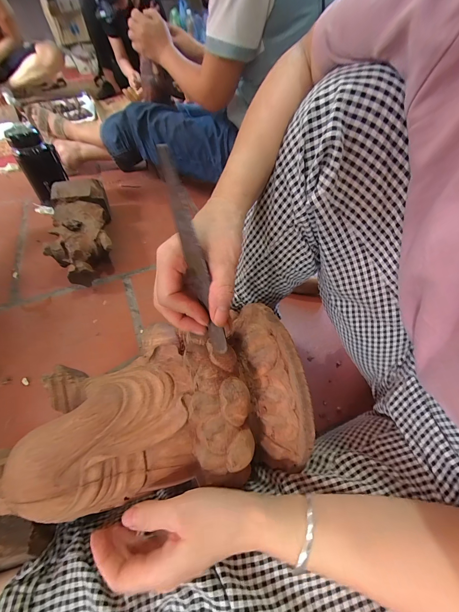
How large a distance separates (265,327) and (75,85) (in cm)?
208.0

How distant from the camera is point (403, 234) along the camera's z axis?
25.2 cm

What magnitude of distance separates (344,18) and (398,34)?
5.6cm

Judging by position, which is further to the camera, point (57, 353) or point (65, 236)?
point (65, 236)

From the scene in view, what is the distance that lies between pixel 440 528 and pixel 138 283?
633 millimetres

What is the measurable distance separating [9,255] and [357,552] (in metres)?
0.93

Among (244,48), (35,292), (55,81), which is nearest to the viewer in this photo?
(244,48)

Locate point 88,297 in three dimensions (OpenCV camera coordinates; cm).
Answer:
(-33.2, -2.0, 61.9)

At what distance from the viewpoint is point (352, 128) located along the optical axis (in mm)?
225

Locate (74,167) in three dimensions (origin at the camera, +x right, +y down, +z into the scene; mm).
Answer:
(-558, -499, 946)

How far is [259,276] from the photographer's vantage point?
1.175ft

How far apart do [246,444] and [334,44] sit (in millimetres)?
363

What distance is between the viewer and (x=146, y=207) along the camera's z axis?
0.85 m

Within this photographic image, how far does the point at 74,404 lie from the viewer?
0.915ft

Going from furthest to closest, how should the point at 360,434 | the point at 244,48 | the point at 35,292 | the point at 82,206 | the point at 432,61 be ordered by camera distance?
the point at 82,206
the point at 35,292
the point at 244,48
the point at 360,434
the point at 432,61

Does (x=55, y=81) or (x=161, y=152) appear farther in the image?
(x=55, y=81)

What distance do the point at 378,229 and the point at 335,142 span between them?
0.09 metres

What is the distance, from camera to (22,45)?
47.49 inches

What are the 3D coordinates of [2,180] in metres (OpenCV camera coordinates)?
(-0.821, -0.454, 0.952)

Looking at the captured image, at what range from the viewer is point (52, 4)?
4.489 ft

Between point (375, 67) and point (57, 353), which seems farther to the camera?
point (57, 353)

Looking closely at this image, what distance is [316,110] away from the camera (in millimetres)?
235

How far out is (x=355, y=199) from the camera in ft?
0.82
